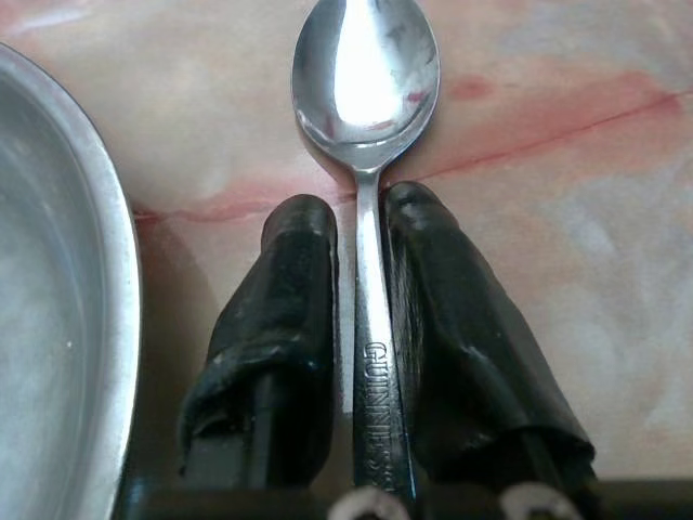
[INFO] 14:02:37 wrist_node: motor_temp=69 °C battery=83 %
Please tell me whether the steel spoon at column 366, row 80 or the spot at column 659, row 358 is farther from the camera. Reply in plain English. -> Between the steel spoon at column 366, row 80 and the spot at column 659, row 358, the greater distance from the camera belongs to the steel spoon at column 366, row 80.
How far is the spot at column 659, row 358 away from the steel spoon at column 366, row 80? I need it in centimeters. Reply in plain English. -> The distance of the spot at column 659, row 358 from the steel spoon at column 366, row 80 is about 9.6 cm.
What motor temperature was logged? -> 69 °C
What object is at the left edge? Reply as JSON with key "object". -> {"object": "round metal dish"}
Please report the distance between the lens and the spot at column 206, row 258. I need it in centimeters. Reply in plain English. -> Measured from the camera, the spot at column 206, row 258 is 10.3 cm away.
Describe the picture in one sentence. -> Two black gripper fingers sit on either side of a metal spoon's handle on a pinkish, marbled surface, with part of a round metal dish at the left.
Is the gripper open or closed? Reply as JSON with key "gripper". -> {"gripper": "nearly closed"}
